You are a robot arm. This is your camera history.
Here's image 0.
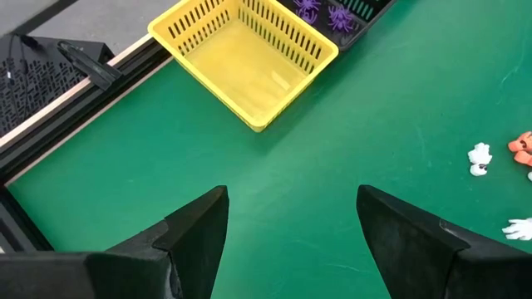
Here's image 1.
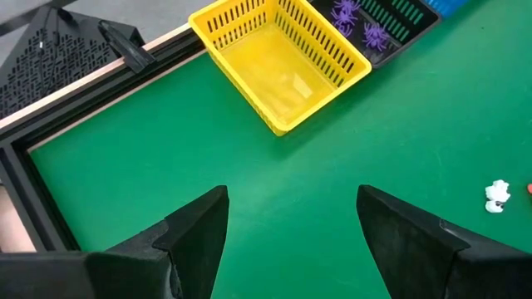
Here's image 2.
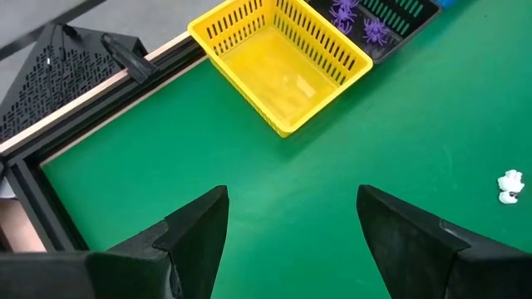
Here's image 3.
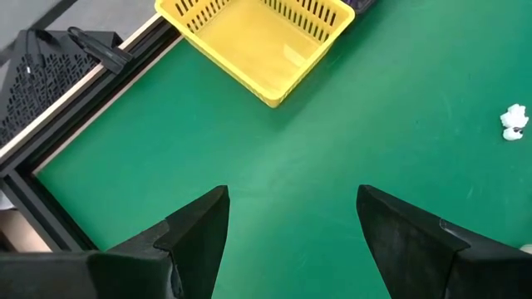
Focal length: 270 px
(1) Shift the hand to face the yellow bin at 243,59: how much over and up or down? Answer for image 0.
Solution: 3.9 centimetres to the left and 5.1 centimetres up
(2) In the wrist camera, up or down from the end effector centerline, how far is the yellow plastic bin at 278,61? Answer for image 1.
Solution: 4.8 centimetres up
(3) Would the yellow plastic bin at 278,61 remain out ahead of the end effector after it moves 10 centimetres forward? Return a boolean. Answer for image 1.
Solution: True
